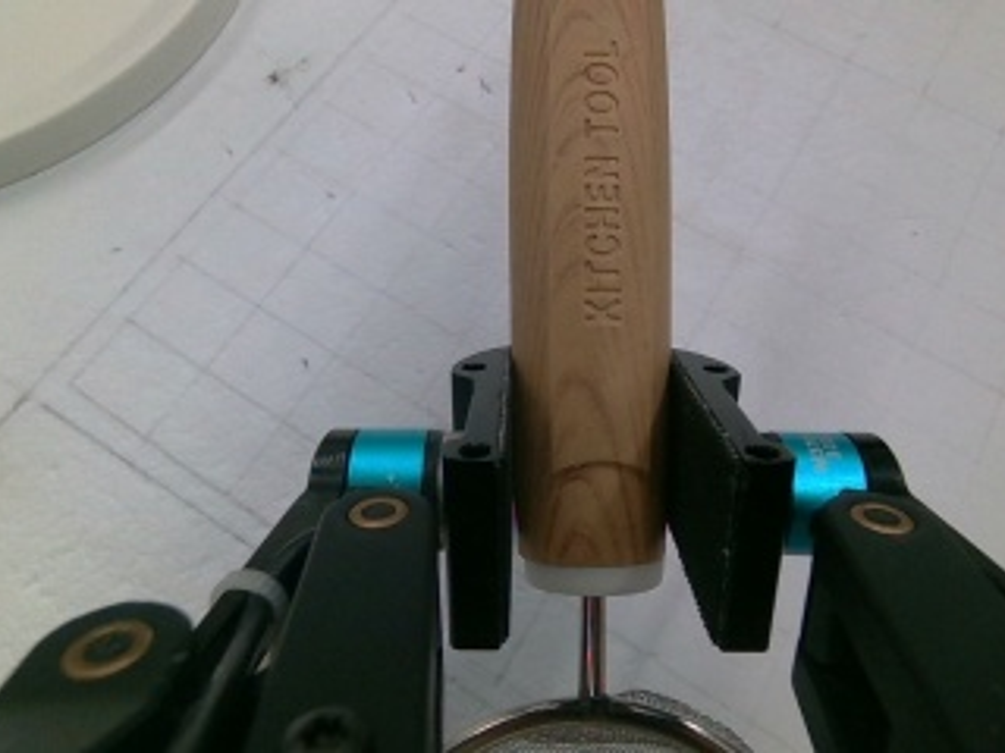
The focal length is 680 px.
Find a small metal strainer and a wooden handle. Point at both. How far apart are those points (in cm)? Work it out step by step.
Small metal strainer: at (642, 723), depth ≈ 8.4 cm
Wooden handle: at (592, 202), depth ≈ 9.5 cm
Difference in the image plane ≈ 6.7 cm
Depth difference = 9.5 − 8.4 = 1.1 cm
Distance = √(difference in the image plane² + depth difference²) = √(6.7² + 1.1²) = 6.8 cm
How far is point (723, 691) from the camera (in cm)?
14.1
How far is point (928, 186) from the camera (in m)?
0.191
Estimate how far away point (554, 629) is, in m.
0.143
